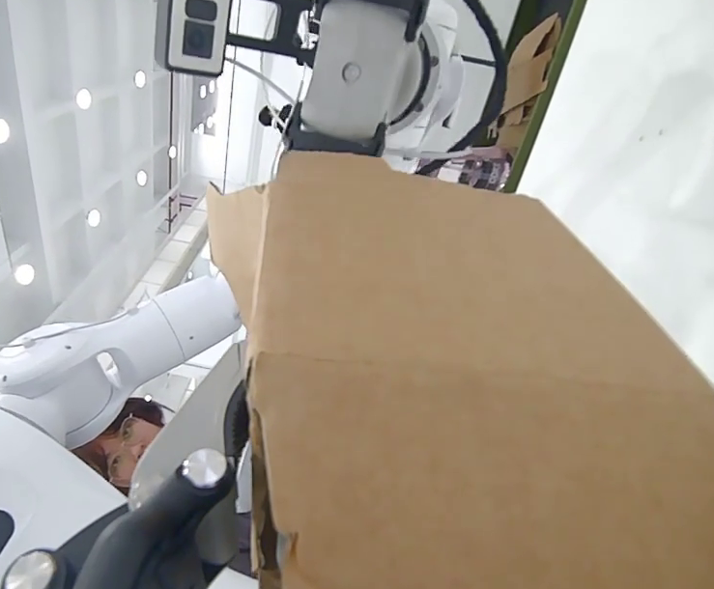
Prompt: Camera-to-point at (677, 46) range in centimetres?
Response: About 39.0 centimetres.

Prompt: Depth to the point at (323, 320), please. Measure in centimetres.
Response: About 8.2 centimetres.

Prompt: how far away is the point at (539, 155) from the point at (560, 310)
Measure in centimetres.
Response: About 54.8 centimetres.

Prompt: So how far away from us is the point at (81, 67) in this picture in centimetres?
Response: About 499.5 centimetres.

Prompt: Depth to the point at (185, 322), please. Measure in centimetres.
Response: About 51.6 centimetres.

Prompt: How far do you reckon the point at (185, 322) is from the point at (677, 46) in centimetres?
Response: About 51.3 centimetres.

Prompt: Say which is more distant from the camera: the point at (560, 310) or the point at (542, 435).
Response: The point at (560, 310).

